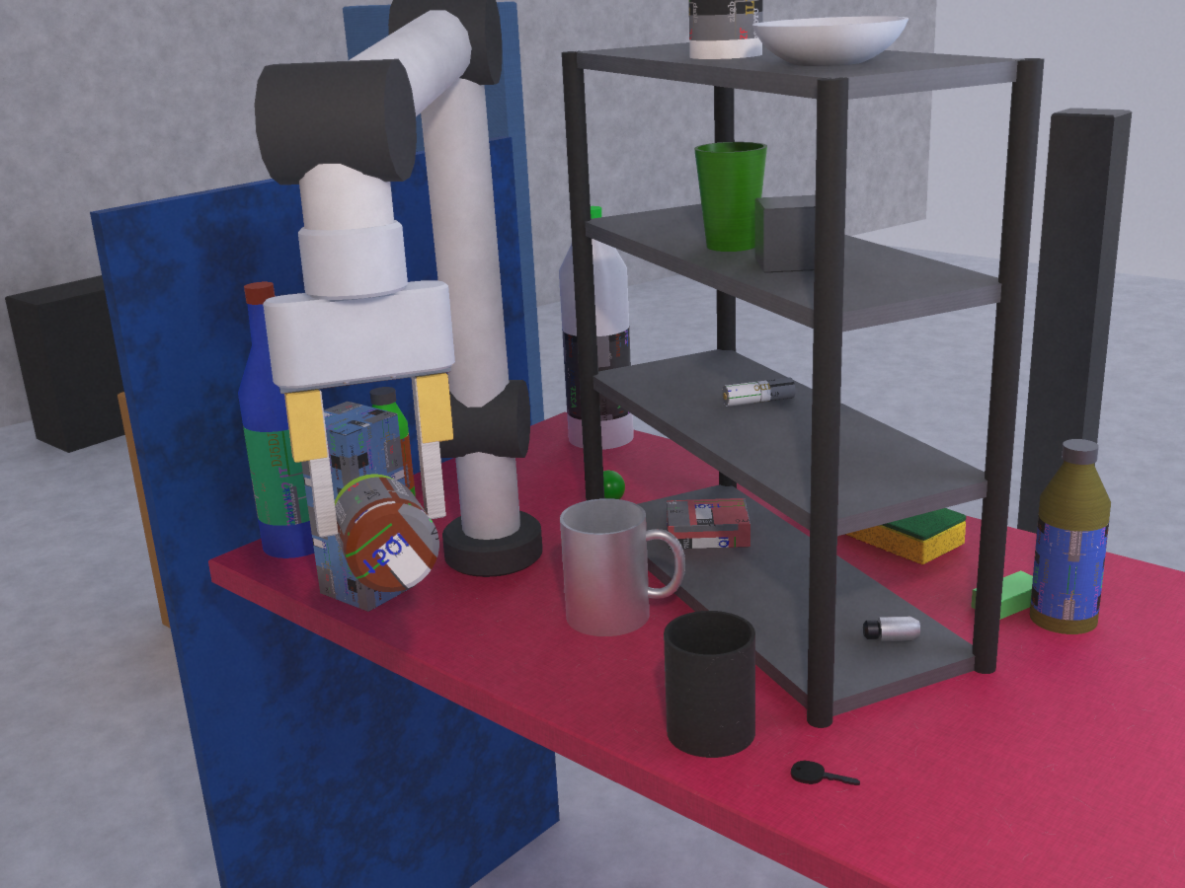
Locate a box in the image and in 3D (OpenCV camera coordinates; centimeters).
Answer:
(709, 523), at (12.4, 8.4, 131.9)

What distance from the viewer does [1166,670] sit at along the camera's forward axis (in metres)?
1.091

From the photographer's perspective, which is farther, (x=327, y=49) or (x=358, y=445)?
(x=327, y=49)

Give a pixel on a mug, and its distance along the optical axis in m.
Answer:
(610, 566), 1.166 m

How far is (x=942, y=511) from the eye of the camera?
133.7 centimetres

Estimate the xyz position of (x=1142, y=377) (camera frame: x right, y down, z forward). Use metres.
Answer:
(1.805, -0.219, 4.101)

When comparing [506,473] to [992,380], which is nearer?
[992,380]

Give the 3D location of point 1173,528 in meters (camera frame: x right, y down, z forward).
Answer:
(1.422, 0.207, 3.054)

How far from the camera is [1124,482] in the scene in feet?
10.894

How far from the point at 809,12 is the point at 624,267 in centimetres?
462.8

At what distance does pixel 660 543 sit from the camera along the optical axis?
52.87 inches

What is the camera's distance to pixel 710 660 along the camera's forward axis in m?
0.972

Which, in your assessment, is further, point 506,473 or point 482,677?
point 506,473

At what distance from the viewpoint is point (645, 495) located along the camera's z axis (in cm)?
150.0

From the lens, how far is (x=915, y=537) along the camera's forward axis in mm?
1293

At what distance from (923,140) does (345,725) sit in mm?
5517

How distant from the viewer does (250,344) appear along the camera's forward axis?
147.0 centimetres

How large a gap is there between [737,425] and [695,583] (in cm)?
17.3

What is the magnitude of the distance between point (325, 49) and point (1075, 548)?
3939mm
